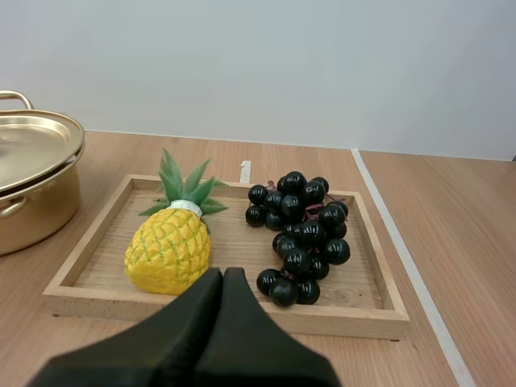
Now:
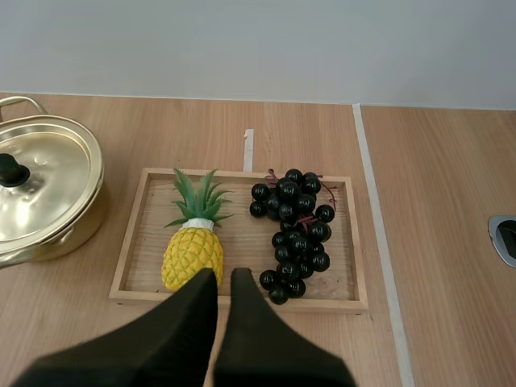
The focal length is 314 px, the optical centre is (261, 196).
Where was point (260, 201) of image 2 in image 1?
[258, 204]
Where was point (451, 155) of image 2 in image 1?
[461, 189]
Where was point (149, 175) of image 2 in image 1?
[132, 181]
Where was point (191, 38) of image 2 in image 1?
[196, 70]
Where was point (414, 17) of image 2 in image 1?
[402, 56]
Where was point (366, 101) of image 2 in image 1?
[364, 148]
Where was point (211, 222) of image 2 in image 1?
[199, 210]
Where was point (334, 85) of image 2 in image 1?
[332, 126]
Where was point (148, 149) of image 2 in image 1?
[136, 170]
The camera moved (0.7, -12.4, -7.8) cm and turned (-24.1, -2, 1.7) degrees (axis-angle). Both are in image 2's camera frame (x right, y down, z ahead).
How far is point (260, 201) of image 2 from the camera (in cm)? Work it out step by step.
Match in image 1: (258, 204)
Lens distortion: small
Corrected for the turn = (258, 204) rotated by (24.1, 2, -1.7) degrees = (267, 65)
Parallax in y = 65 − 201 = -136 px
Pixels from centre = 65 − 196 = -131 px
Depth = (focal length × move down − pixels from centre × move ahead) / parallax = (314 × (-12.4) − (-131) × (-7.8)) / (-136) = (-3893.6 − 1021.8) / (-136) = -4915.4 / (-136) = 36.1 cm
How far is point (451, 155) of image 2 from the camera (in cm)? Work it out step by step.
Match in image 1: (461, 189)
Lens distortion: small
Corrected for the turn = (461, 189) rotated by (24.1, 2, -1.7) degrees = (498, 38)
Parallax in y = 38 − 155 = -117 px
Pixels from centre = 38 − 196 = -158 px
Depth = (focal length × move down − pixels from centre × move ahead) / parallax = (314 × (-12.4) − (-158) × (-7.8)) / (-117) = (-3893.6 − 1232.4) / (-117) = -5126 / (-117) = 43.8 cm
